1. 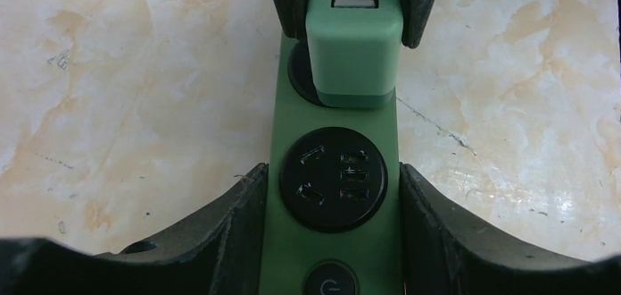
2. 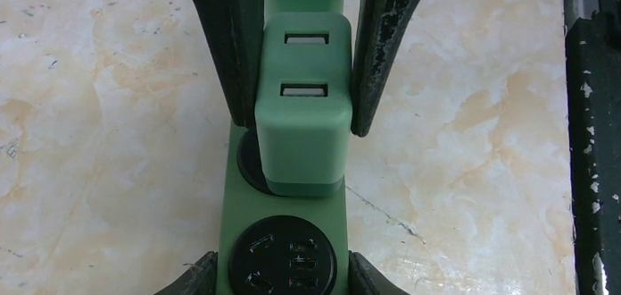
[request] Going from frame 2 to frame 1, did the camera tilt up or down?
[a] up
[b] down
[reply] [b] down
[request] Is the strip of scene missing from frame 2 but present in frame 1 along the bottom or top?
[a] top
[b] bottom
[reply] [b] bottom
